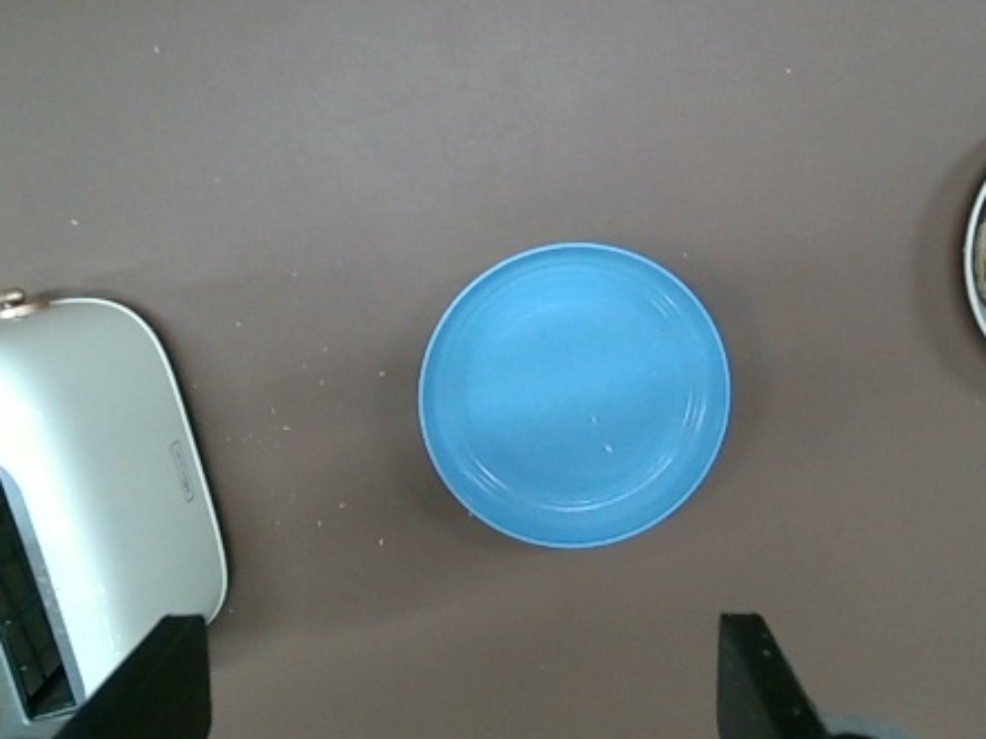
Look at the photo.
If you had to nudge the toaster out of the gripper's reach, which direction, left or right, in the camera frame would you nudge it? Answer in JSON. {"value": "left"}
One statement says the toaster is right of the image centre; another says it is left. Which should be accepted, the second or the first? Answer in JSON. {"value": "the second"}
